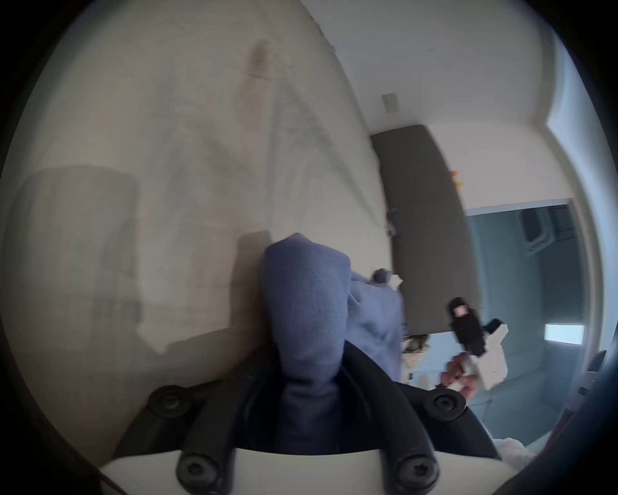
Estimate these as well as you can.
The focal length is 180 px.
point (434, 204) distance from viewpoint ... 89.2 centimeters
point (427, 251) camera depth ... 85.4 centimeters
depth of point (416, 149) ... 104.2 centimeters
distance from camera to point (425, 144) ... 100.9 centimeters
which farther point (380, 118) vs point (422, 226) ... point (380, 118)
point (396, 104) camera depth ... 98.8 centimeters
range point (434, 204) to point (396, 104) ... 82.7 centimeters
Euclidean distance point (422, 226) to point (425, 144) ... 66.5 centimeters
